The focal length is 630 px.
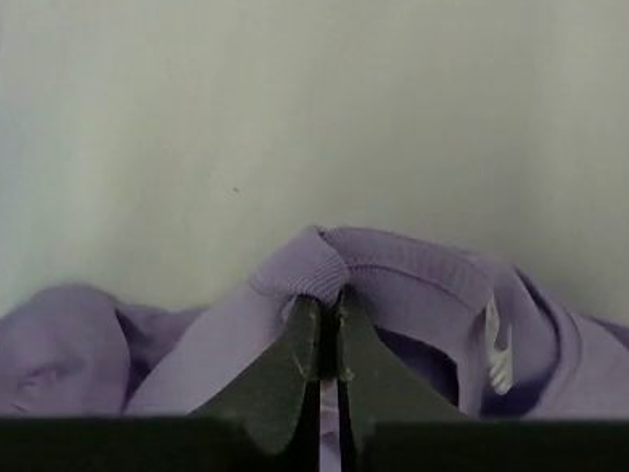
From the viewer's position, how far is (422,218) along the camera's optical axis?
421mm

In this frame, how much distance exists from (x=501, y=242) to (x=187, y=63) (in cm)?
28.2

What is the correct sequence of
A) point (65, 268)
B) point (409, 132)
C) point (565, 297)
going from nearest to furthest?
1. point (565, 297)
2. point (409, 132)
3. point (65, 268)

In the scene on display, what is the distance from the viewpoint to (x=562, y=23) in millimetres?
406

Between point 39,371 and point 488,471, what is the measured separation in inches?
19.30

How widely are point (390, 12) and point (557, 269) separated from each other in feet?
0.709

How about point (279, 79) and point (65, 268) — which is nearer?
point (279, 79)

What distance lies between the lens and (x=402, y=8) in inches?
17.56

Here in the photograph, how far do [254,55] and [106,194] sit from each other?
16.3 centimetres

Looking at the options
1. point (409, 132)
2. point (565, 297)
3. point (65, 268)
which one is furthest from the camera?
point (65, 268)

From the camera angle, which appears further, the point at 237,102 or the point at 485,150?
the point at 237,102

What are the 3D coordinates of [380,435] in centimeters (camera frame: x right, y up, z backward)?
(0.4, -1.3, -4.1)

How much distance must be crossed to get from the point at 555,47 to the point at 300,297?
1.120 feet

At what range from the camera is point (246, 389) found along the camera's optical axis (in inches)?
3.53

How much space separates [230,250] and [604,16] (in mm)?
301

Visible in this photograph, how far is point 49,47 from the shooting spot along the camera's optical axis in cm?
55.6

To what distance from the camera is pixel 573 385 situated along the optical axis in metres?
0.335

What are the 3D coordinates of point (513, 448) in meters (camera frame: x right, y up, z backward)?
(0.010, -0.011, -0.033)

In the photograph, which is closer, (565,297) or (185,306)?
(565,297)

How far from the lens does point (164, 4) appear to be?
1.702 feet

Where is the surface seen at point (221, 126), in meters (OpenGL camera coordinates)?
(-0.071, 0.084, -0.483)

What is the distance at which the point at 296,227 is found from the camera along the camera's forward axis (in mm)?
451

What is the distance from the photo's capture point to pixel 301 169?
0.456 m
